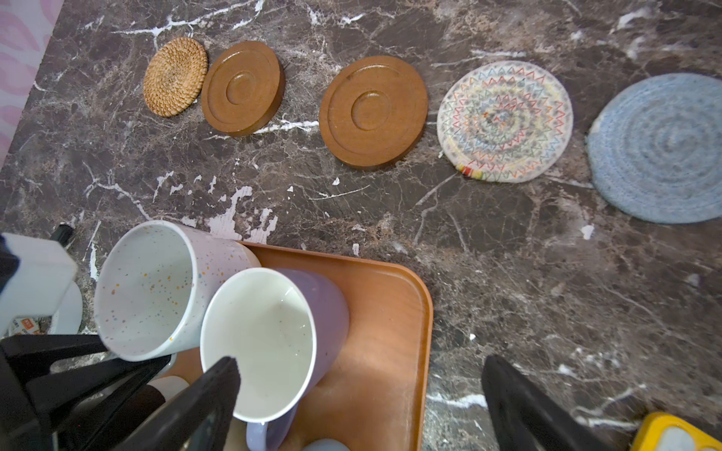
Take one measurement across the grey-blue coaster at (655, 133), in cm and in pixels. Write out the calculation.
Actual size ~ 10.7 cm
Opposite edges: (654, 76), (654, 221)
Size in the image = 221 - 76 = 145 px
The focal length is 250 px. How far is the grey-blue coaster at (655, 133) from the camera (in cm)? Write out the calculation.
Distance = focal length * actual size / size in the image = 250 * 10.7 / 145 = 18.4 cm
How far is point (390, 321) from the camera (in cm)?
22.4
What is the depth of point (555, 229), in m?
0.20
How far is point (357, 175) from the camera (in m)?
0.26
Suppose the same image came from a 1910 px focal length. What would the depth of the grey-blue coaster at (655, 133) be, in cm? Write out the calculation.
Distance = focal length * actual size / size in the image = 1910 * 10.7 / 145 = 140.9 cm
